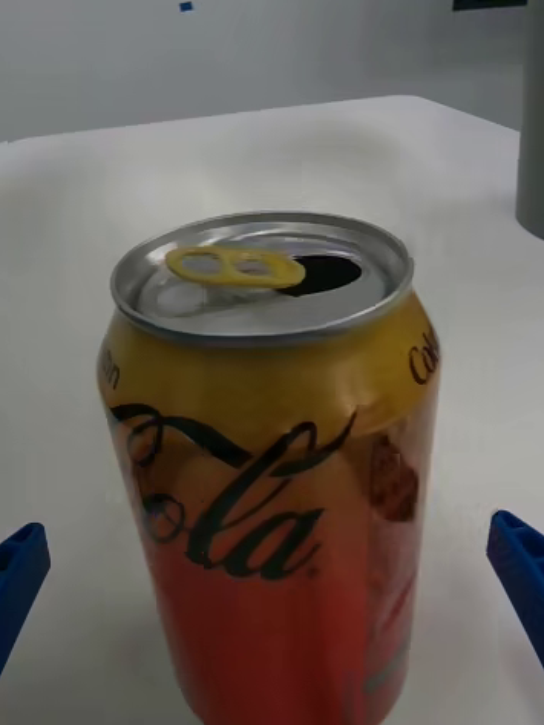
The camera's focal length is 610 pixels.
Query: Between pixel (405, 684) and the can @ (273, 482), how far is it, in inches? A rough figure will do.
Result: 4
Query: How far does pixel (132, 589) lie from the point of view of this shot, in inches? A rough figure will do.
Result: 8
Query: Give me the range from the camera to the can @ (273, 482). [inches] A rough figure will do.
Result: 4
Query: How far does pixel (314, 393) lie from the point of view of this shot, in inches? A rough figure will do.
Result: 4
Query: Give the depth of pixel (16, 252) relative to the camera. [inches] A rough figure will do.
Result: 18
